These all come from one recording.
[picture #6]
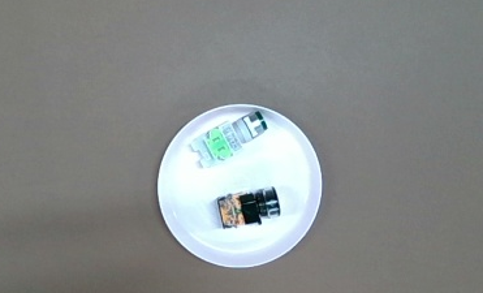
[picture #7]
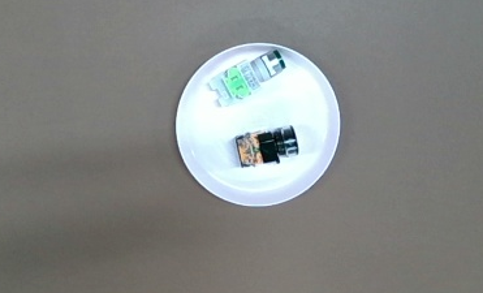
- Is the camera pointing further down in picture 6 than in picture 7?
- No
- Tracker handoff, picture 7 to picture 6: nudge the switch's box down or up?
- Down
